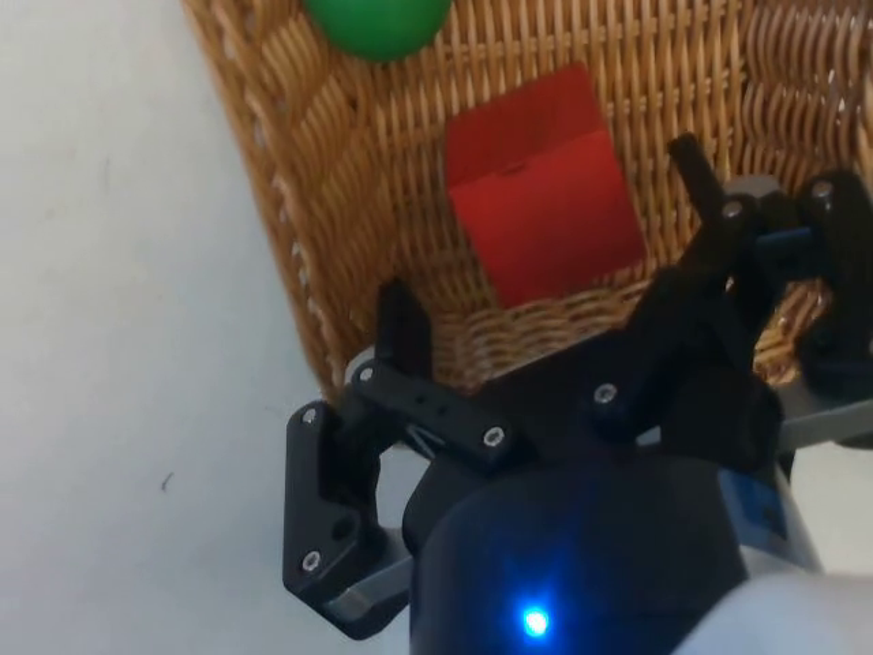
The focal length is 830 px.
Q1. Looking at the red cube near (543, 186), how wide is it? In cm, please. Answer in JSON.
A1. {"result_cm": 5.0}

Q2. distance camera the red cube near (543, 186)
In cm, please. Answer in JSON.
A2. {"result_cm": 24.2}

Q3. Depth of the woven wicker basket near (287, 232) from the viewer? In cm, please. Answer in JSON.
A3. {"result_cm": 25.9}

